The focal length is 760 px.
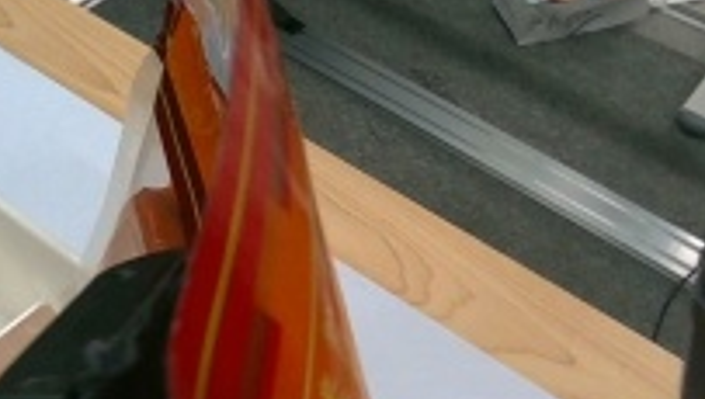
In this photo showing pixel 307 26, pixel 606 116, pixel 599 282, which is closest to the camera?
pixel 599 282

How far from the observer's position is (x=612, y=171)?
4.088ft

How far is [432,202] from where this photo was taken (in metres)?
1.20

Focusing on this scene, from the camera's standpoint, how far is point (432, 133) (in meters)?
1.29

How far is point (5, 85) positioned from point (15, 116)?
0.99 inches

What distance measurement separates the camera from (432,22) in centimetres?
147.0

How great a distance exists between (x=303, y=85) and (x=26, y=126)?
38.57 inches

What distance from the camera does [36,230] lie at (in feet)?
0.79

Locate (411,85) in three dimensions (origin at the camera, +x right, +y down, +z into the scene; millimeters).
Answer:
(107, -203, 1364)

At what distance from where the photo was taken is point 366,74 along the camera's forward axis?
4.524 feet

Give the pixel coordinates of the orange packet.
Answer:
[276, 362]

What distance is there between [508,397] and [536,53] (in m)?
1.20

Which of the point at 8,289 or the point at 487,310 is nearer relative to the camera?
the point at 8,289

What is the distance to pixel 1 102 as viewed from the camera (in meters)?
0.41

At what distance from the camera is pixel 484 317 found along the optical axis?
1.150 ft

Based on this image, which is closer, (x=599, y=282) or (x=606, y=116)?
(x=599, y=282)

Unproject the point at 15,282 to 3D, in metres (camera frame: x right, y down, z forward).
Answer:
(-0.129, 0.032, 0.291)

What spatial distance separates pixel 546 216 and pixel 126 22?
0.86 meters
